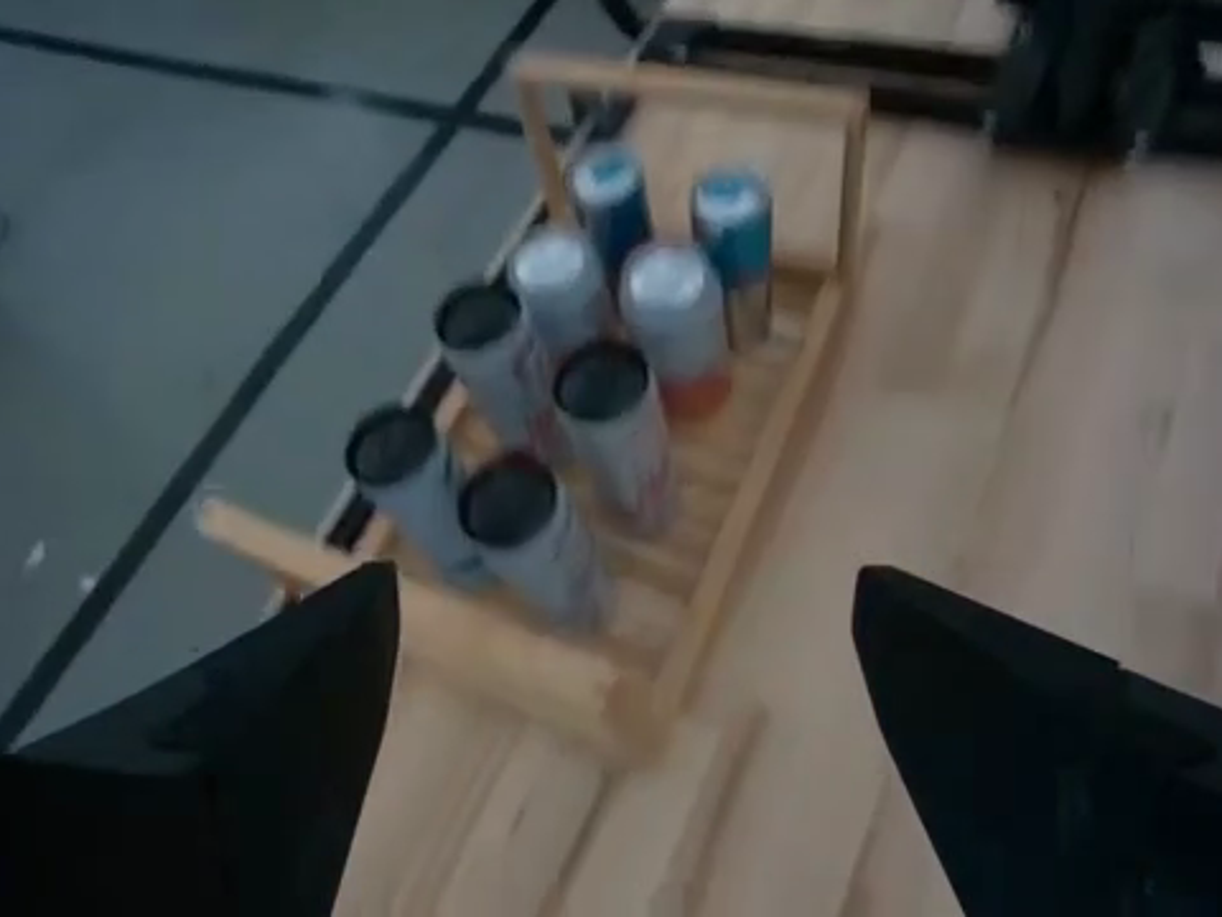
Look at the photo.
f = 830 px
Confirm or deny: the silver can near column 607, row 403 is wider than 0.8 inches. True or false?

true

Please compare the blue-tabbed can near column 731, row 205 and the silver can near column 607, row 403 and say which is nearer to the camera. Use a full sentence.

Between the blue-tabbed can near column 731, row 205 and the silver can near column 607, row 403, the one that comes first in depth is the silver can.

